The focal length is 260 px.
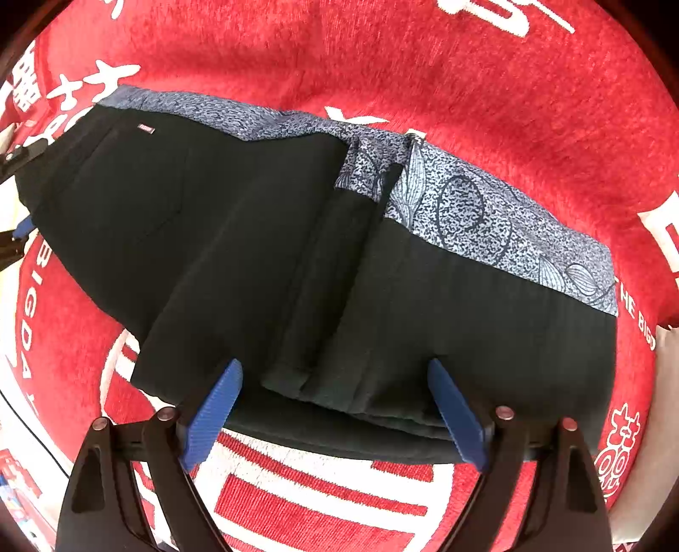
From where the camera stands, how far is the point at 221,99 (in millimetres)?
167

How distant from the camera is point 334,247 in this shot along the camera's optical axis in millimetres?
117

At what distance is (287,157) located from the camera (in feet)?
0.476

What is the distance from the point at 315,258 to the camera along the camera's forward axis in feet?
0.383

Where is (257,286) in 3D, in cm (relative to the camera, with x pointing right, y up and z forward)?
(-3.7, 0.1, 12.2)

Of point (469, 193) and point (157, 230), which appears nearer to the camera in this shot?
point (469, 193)

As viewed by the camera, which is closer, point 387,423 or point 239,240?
point 387,423

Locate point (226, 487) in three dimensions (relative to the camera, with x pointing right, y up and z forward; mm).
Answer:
(-65, -119, 113)

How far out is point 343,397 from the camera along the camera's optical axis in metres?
0.096

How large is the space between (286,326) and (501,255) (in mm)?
110

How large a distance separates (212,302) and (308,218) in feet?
0.211

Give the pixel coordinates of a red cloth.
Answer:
(382, 64)

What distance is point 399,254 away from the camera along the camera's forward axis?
11.1 centimetres

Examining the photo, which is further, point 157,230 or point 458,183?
point 157,230

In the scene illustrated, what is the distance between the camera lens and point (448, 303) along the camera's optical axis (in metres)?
0.109

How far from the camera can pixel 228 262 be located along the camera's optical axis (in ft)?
0.412

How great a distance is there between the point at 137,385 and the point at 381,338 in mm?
132

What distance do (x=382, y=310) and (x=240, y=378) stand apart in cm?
6.7

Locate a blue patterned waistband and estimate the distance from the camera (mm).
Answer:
(467, 212), 114 mm
